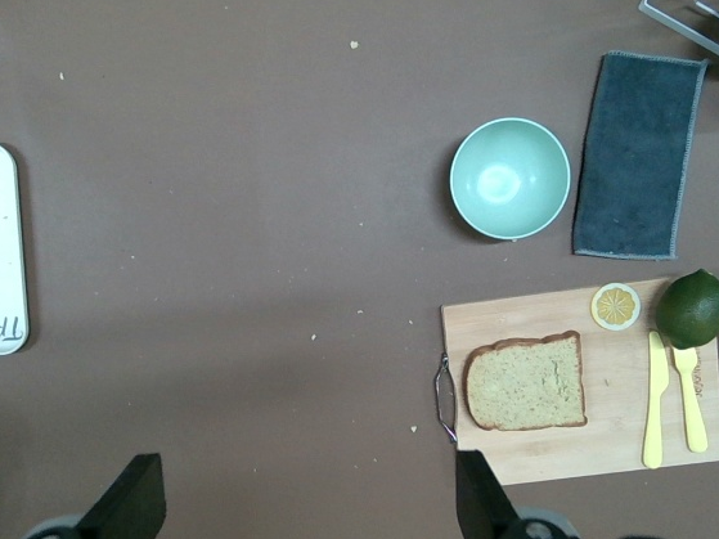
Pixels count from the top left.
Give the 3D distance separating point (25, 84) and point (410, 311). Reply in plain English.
Just about 55.2 centimetres.

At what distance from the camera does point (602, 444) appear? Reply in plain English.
62.4 centimetres from the camera.

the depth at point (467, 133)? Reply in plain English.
Point (467, 133) sits about 60.7 centimetres away.

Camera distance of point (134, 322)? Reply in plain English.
I'd estimate 61.8 centimetres.

